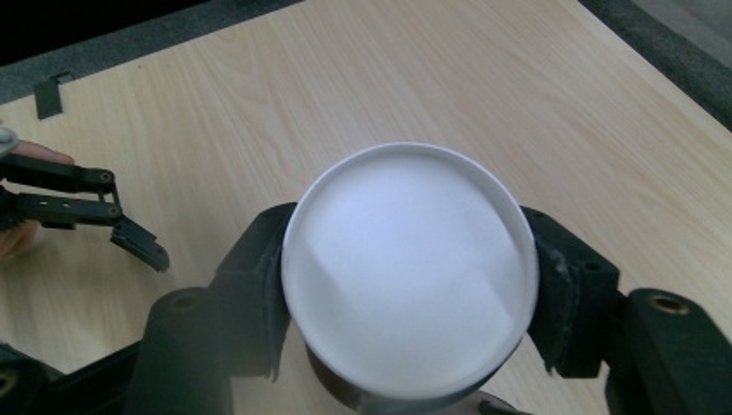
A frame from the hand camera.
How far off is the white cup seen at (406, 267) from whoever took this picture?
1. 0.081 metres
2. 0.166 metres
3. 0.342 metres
1.
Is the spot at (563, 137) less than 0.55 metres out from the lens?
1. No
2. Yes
2.
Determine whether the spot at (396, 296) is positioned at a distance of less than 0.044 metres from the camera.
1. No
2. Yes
1.
